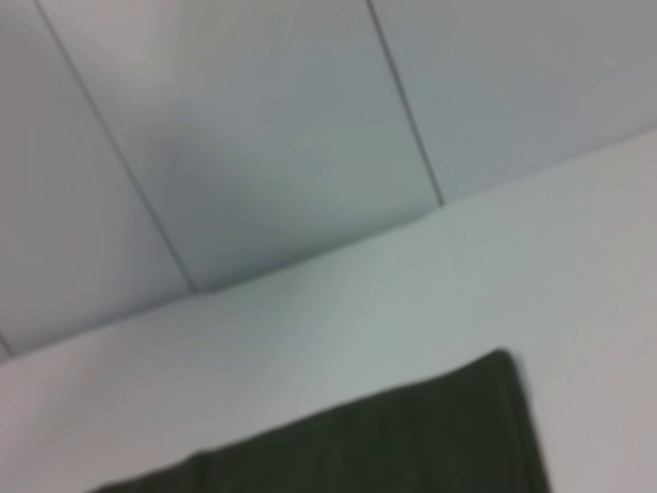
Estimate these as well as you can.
Checking: how far is pixel (x=321, y=209) from my camera right now? I need it in millimeters. A rough figure will do.
874 mm

Distance of pixel (x=526, y=365) from the lens? I need it in millimeters. A rough figure will do.
492 mm

Give the depth of pixel (x=95, y=295) relative to the camera. I need it in millimeters. A rough figure will do.
1009 mm

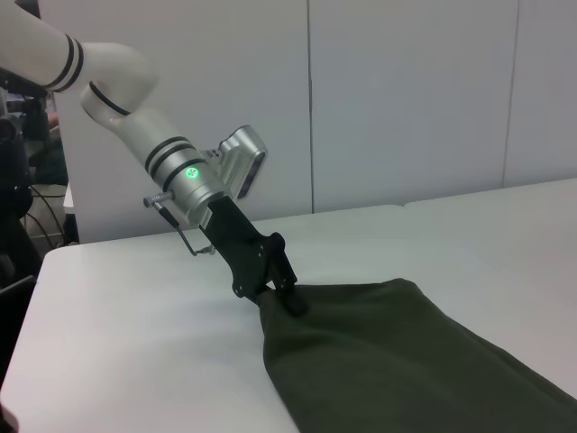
Checking: how far is pixel (x=172, y=382) from my camera right now? I need it in millimeters. A rough figure will do.
512 mm

Distance of pixel (x=405, y=44) from the lens? I need it in millimeters. A rough figure will do.
926 mm

Give the depth of pixel (x=115, y=286) relative to the camera. I need it in millimeters. A rough figure will do.
716 mm

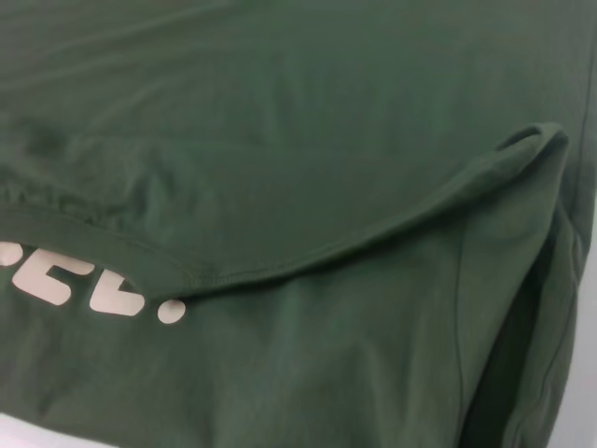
Checking: how far is pixel (x=446, y=344) from my camera right now? I need it in millimeters. A rough figure will do.
244 mm

Distance of pixel (x=430, y=347) from the lens? I need it in millimeters. A rough figure will do.
245 mm

Give the depth of pixel (x=391, y=399) relative to the camera. I need it in millimeters. A rough figure will do.
233 mm

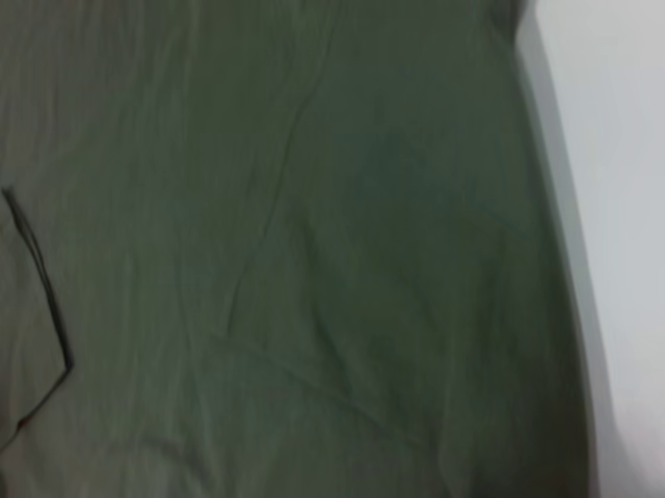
Checking: how far is pixel (x=425, y=362) from my camera right now? I need it in millimeters. A rough figure will do.
232 mm

Distance of pixel (x=590, y=282) from the lens? I need it in millimeters. A rough figure will do.
202 mm

Give the depth of pixel (x=99, y=469) relative to the camera. I need it in millimeters. A rough figure will do.
360 mm

